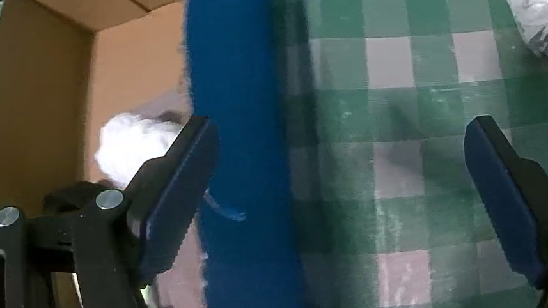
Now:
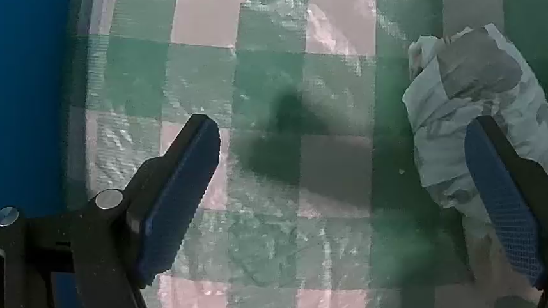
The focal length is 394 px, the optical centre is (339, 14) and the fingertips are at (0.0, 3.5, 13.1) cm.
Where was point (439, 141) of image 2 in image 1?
[530, 8]
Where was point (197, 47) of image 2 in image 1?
out of view
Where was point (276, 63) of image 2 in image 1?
out of view
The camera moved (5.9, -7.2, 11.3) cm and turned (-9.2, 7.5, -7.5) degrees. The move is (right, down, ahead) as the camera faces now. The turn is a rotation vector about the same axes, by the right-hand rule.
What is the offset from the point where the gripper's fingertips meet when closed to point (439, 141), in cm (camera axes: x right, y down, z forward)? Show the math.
Same point in image 1: (530, 8)
Lens distortion: significant, but it mostly cancels in the depth
Corrected for the turn = (530, 8) rotated by (9.2, -7.5, 7.5) degrees = (475, -33)
Disparity in y = -33 - 141 = -174 px
Pixels from centre = -33 - 14 = -47 px
Depth = (focal length · move down - pixels from centre · move ahead) / disparity = (394 · (-7.2) - (-47) · 11.3) / (-174) = (-2836.8 - (-531.1)) / (-174) = -2305.7 / (-174) = 13.3 cm
Right of the camera ≈ 3.6 cm
Down from the camera ≈ 4.6 cm
Offset = (right, down, depth) - fingertips = (3.6, 4.6, 13.3) - (0.0, 3.5, 13.1) = (3.6, 1.1, 0.2) cm
Between the fingers? maybe
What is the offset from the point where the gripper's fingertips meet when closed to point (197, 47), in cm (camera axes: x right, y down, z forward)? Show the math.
Same point in image 1: out of view, so can't triangulate
Estimated depth ≈ 16.4 cm
Right of the camera ≈ -6.2 cm
Down from the camera ≈ 1.4 cm
Offset = (right, down, depth) - fingertips = (-6.2, 1.4, 16.4) - (0.0, 3.5, 13.1) = (-6.2, -2.1, 3.3) cm
Between the fingers? no
